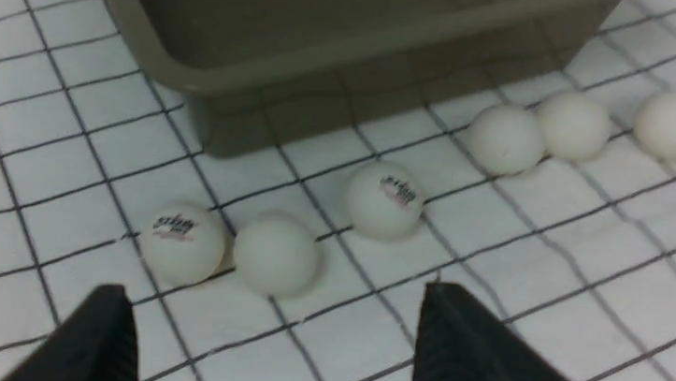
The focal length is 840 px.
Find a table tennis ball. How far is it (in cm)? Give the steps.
Position in the image: (276, 249)
Opposite edges: (255, 221), (299, 294)
Size in the image = √((299 - 255)² + (294 - 221)²) = 85 px
Real size ≈ 3.9 cm
Depth = focal length · real size / size in the image = 840 · 3.9 / 85 = 38.5 cm
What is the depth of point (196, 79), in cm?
37.4
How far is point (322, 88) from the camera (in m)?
0.42
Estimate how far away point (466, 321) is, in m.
0.10
